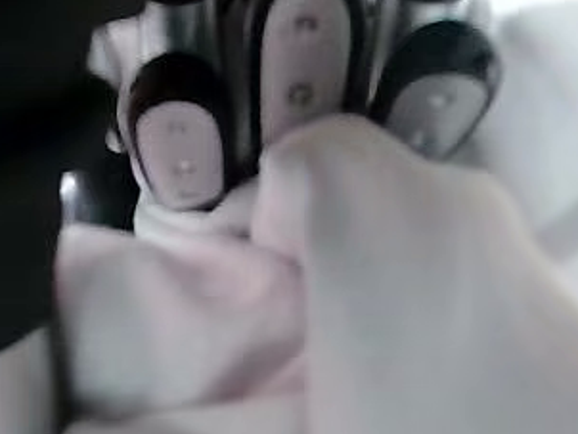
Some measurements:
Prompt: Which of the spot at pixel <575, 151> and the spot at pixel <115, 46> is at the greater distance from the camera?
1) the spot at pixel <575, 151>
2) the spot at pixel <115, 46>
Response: 1

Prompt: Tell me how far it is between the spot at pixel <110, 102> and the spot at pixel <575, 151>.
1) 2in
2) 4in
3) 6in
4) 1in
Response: 2

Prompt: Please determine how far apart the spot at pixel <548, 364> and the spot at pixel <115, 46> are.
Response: 3in

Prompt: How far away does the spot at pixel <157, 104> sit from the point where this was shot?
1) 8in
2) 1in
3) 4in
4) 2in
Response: 3

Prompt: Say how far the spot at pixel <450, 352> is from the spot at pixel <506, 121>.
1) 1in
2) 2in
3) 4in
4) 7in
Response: 2

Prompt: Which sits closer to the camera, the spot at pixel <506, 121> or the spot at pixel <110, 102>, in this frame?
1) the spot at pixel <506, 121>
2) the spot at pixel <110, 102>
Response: 2

